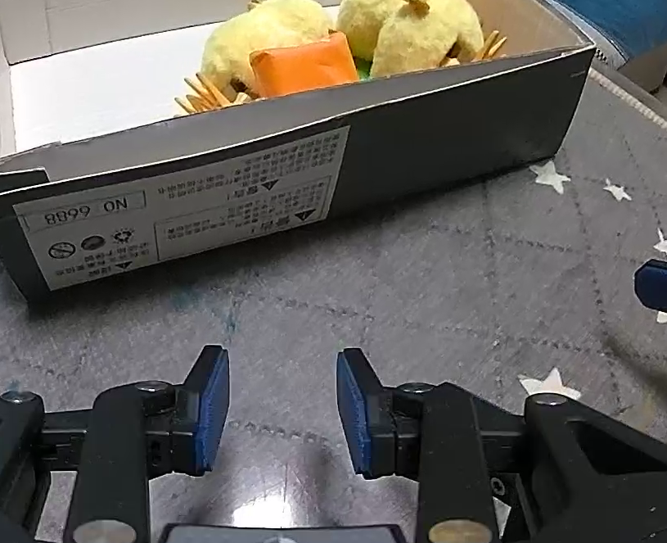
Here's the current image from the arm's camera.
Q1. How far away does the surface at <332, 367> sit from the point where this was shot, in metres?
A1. 0.228 metres

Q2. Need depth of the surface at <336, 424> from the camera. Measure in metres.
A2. 0.213 metres

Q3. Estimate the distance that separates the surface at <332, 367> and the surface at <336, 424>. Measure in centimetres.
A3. 2.4 centimetres

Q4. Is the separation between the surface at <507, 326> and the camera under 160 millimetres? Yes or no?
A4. no

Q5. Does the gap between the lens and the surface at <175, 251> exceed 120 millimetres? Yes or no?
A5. yes

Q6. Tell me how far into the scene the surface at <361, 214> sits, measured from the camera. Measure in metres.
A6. 0.277 metres

